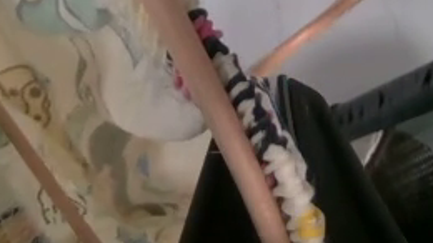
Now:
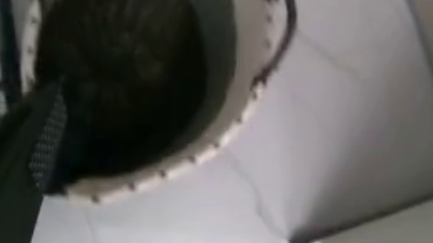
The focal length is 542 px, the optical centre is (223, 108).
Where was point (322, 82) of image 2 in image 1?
out of view
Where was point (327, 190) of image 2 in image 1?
out of view
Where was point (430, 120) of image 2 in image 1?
out of view
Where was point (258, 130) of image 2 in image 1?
out of view
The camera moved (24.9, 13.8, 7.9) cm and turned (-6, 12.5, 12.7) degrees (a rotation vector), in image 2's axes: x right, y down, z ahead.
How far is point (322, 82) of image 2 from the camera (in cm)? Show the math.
In image 1: out of view, so can't triangulate
Depth by eye ≈ 131.6 cm
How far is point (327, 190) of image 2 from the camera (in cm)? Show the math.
In image 1: out of view, so can't triangulate
Depth by eye ≈ 127.2 cm
